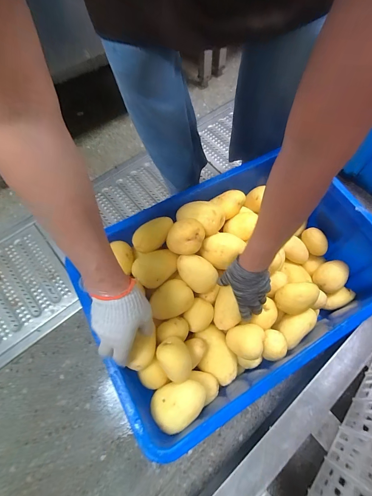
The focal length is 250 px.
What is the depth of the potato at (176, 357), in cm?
43.4
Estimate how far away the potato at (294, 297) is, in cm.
53.6
